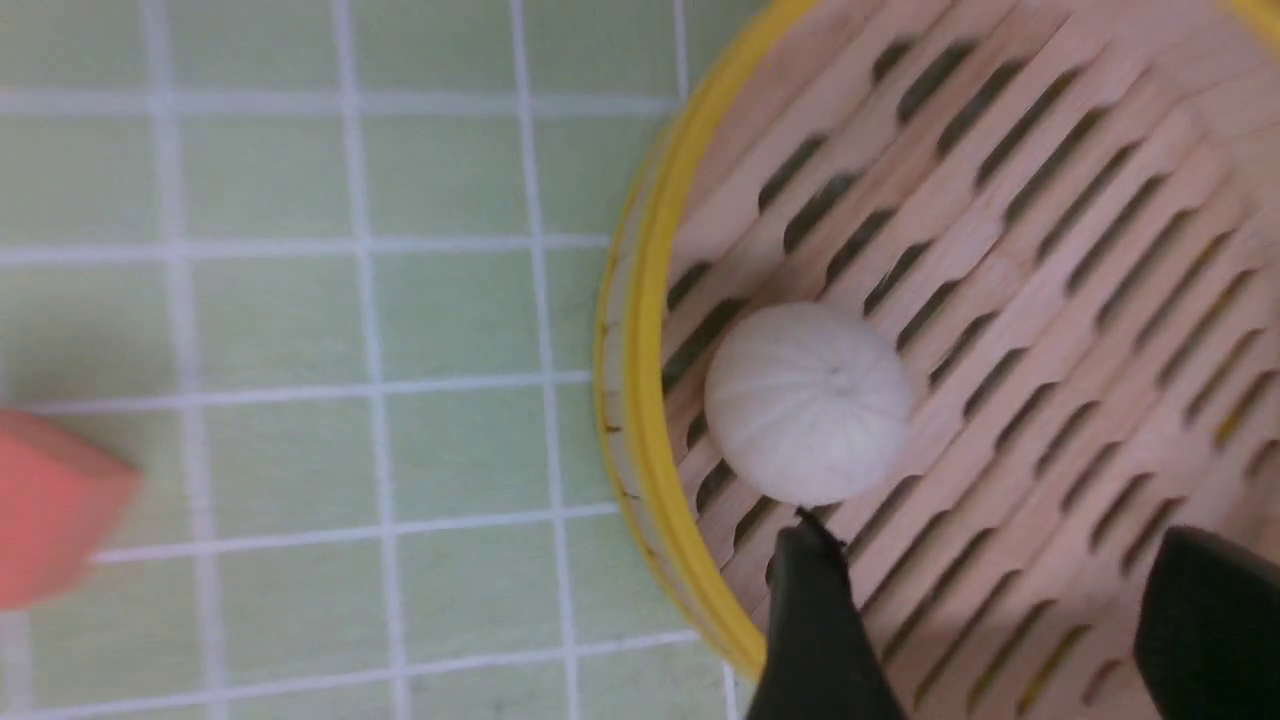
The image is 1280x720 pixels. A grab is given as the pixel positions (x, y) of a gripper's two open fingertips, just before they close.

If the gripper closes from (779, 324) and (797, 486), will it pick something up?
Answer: No

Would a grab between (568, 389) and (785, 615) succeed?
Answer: No

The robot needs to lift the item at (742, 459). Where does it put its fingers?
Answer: [[771, 272], [806, 539]]

